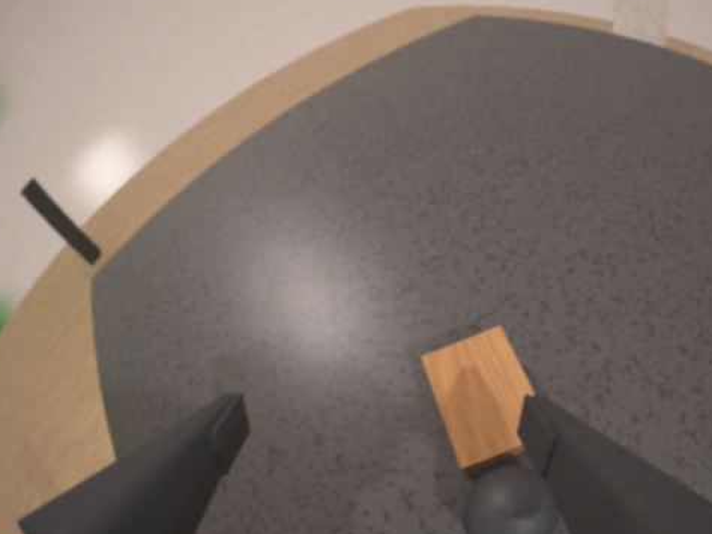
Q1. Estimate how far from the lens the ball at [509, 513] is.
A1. The ball at [509, 513] sits about 9.1 centimetres away.

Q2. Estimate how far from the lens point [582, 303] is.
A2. Point [582, 303] sits about 16.8 centimetres away.

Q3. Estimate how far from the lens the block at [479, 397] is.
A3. The block at [479, 397] sits about 13.6 centimetres away.

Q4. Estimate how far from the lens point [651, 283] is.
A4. Point [651, 283] sits about 15.6 centimetres away.

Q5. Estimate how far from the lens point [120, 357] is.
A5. Point [120, 357] sits about 27.6 centimetres away.

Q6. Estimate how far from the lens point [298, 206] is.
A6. Point [298, 206] sits about 31.2 centimetres away.

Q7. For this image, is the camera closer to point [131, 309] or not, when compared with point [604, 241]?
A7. nope

